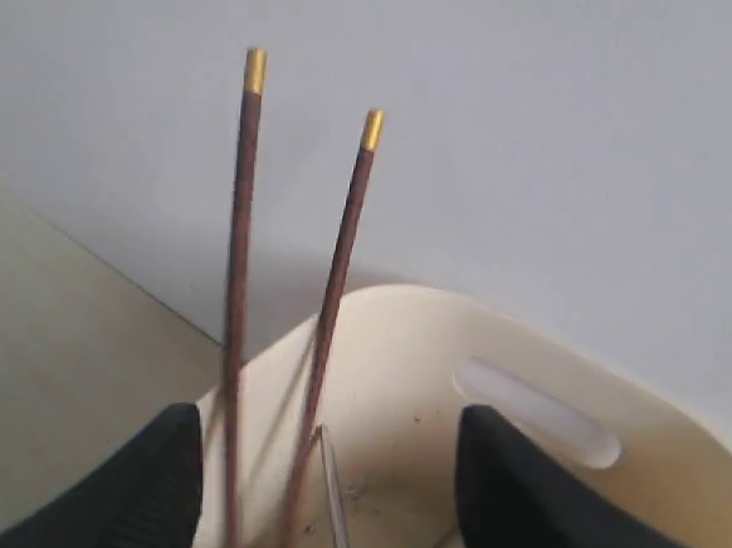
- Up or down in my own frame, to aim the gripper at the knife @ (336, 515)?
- Down.
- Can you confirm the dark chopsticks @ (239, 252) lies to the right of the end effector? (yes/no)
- No.
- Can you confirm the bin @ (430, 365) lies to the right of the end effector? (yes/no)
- Yes.
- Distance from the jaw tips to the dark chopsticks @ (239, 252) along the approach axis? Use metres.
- 0.257 metres.
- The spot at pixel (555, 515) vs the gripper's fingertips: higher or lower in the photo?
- Lower.
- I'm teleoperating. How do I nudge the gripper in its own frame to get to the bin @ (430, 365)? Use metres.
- Right by 0.051 metres; down by 0.072 metres; forward by 0.167 metres.
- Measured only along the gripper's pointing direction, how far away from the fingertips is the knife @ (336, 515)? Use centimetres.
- 16.3 centimetres.
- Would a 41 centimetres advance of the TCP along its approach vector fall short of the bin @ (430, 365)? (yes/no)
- No.
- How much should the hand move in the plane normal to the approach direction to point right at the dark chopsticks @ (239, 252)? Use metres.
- Left by 0.051 metres; down by 0.043 metres.
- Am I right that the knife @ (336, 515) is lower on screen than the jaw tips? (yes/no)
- Yes.
